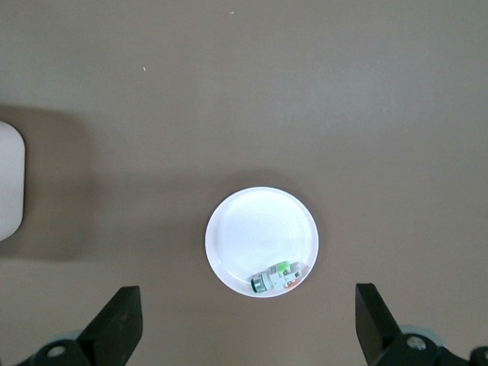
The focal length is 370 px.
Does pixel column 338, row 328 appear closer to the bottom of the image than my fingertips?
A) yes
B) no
A
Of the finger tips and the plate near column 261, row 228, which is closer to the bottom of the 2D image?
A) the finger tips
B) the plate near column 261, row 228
A
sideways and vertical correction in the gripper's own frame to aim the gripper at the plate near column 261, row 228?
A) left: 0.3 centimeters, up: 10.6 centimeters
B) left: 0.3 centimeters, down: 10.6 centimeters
B
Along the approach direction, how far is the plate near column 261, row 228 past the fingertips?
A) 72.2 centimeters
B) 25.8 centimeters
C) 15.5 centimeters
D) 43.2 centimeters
D
